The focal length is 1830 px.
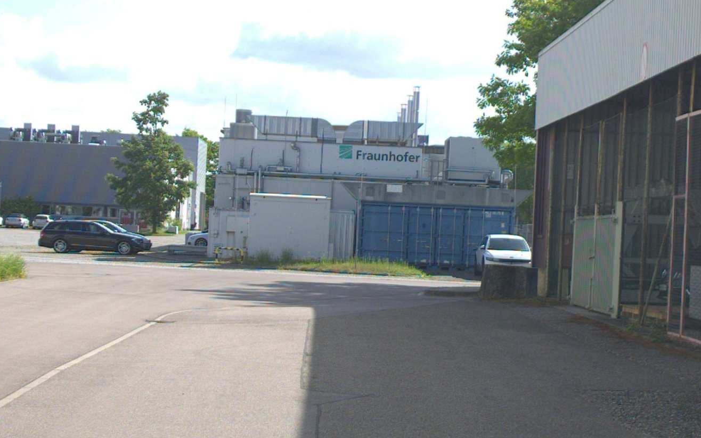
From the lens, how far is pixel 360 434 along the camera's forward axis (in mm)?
13639

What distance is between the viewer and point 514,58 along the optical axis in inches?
2091

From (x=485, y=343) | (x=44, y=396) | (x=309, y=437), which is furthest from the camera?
(x=485, y=343)

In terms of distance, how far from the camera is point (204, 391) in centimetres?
1685

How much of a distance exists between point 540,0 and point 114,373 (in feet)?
117

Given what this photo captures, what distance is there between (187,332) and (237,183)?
166 feet

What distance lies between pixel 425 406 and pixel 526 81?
37.3 metres

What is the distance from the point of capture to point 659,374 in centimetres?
2013

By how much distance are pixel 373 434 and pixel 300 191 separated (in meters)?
63.0

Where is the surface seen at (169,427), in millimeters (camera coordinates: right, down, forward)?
(-1412, 1610, 14148)

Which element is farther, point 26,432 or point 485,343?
point 485,343

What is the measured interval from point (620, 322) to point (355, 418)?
1615 cm

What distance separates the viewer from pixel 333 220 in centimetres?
7019

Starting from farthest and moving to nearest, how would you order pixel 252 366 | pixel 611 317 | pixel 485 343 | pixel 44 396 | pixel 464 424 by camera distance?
pixel 611 317 > pixel 485 343 > pixel 252 366 > pixel 44 396 > pixel 464 424

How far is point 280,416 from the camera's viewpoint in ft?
48.9

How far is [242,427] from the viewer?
14062 mm

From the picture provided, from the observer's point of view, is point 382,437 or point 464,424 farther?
point 464,424

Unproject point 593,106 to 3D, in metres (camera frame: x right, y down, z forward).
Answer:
(4.72, -2.18, 35.60)

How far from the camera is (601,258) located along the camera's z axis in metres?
35.9

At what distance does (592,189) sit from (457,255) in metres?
28.6

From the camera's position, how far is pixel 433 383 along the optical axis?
18.2 metres

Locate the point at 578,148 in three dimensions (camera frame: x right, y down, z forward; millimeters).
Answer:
(4965, -1518, 39860)

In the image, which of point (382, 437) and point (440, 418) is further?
point (440, 418)
